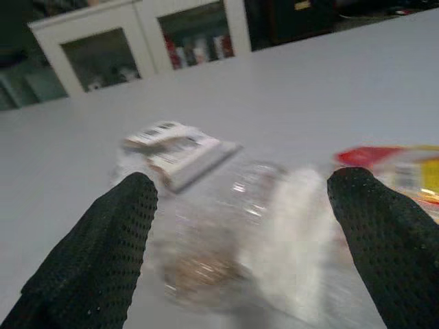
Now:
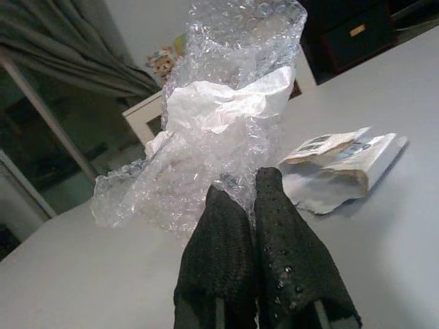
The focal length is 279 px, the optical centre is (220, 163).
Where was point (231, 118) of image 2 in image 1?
out of view
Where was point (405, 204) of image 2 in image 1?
[189, 212]
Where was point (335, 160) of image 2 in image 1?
[163, 152]
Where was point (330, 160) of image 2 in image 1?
[161, 150]
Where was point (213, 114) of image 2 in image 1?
out of view
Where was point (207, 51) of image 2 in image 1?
out of view
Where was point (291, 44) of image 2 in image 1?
out of view
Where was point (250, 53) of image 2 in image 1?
out of view
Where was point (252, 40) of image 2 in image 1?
out of view
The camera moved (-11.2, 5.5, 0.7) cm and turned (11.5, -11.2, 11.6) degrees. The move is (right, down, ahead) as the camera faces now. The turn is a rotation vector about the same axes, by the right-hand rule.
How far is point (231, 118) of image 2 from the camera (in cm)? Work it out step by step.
Match in image 1: out of view, so can't triangulate
Depth by eye ≈ 11.4 cm
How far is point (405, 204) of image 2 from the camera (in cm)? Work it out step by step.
Match in image 1: (189, 212)
Lens distortion: small
Without the rotation = (189, 212) rotated by (-11.5, 11.2, -11.6) degrees = (260, 273)
Parallax in x = 260 - 405 = -145 px
Pixels from centre = 260 - 220 = 40 px
Depth = (focal length · move right - pixels from centre · move ahead) / parallax = (279 · (-11.2) - 40 · 0.7) / (-145) = (-3124.8 - 28) / (-145) = -3152.8 / (-145) = 21.7 cm
